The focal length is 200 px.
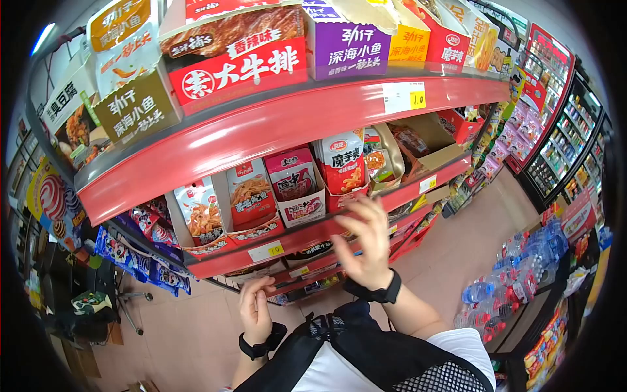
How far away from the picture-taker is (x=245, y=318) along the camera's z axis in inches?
9.91

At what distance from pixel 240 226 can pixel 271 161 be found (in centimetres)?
12.9

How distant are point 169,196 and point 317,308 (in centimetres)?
126.3

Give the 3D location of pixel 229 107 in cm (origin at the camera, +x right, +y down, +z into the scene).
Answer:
(-6.2, -5.6, 13.5)

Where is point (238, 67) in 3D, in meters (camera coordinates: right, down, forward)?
(-0.050, -0.078, 0.113)

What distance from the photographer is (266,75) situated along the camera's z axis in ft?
0.420

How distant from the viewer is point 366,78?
0.510 ft

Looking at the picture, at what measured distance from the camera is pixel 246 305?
0.259 meters

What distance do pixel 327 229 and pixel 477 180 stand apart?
140.6cm

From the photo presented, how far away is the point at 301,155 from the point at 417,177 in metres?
0.245

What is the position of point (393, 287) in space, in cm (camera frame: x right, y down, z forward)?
(12.3, 15.9, 25.6)

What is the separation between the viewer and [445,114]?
0.359 metres

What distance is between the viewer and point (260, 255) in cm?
33.2

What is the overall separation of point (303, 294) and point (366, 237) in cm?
108.5

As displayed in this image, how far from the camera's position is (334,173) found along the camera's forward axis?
0.297m

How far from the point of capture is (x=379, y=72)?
153 mm

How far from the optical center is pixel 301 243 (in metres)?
0.348
